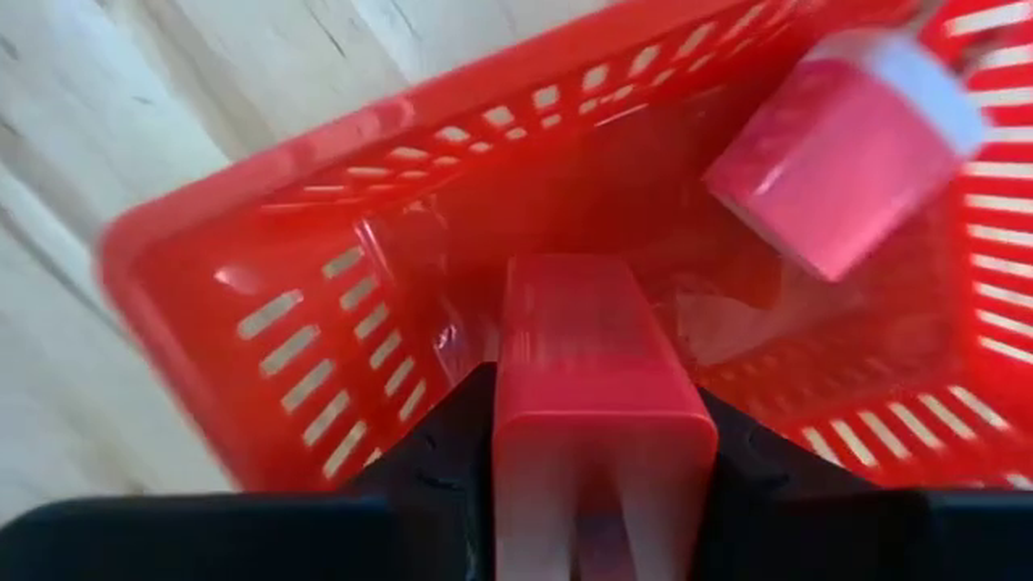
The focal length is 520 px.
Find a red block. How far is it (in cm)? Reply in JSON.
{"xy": [604, 426], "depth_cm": 6.1}
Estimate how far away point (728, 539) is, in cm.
6.8
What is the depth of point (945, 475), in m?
0.107
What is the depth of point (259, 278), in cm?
8.7
